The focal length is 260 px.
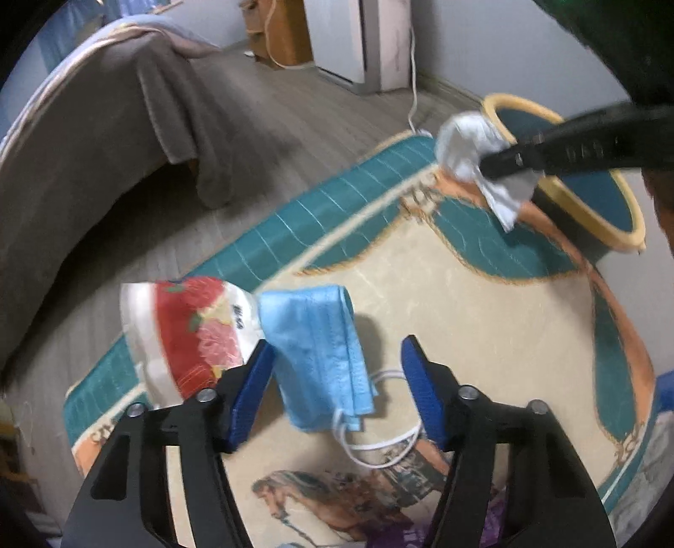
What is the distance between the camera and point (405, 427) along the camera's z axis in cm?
12.7

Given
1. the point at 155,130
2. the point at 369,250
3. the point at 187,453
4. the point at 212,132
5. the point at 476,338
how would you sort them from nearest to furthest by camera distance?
the point at 187,453
the point at 476,338
the point at 369,250
the point at 155,130
the point at 212,132

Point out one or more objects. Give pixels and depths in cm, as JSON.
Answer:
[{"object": "folded blue face mask", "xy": [319, 354], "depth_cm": 12.1}, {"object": "patterned mat", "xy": [484, 320], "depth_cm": 14.7}]

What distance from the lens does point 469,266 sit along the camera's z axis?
163 millimetres

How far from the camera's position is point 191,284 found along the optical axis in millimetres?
135

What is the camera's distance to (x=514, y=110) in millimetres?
239

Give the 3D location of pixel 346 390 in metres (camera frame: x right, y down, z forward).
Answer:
(0.005, 0.058, 0.125)

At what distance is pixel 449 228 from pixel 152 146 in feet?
1.803

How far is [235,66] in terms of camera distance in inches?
49.90

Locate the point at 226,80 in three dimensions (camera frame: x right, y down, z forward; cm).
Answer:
(-65.6, -116.6, 108.9)

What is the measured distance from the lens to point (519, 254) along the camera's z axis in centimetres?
16.0

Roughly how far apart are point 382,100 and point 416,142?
0.700 m

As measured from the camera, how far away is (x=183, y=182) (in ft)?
2.023

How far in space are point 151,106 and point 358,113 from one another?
0.598 metres

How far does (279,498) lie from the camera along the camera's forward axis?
11.2 cm

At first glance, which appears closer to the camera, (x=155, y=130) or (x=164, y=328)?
(x=164, y=328)

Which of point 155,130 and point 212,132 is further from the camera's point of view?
point 212,132

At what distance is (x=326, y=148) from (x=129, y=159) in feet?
1.567
